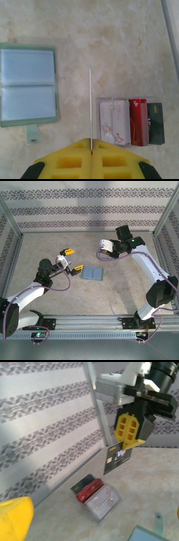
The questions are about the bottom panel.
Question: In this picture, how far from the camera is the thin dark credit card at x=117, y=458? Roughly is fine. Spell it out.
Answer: Twenty-six centimetres

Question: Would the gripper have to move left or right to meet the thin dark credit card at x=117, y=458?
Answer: Right

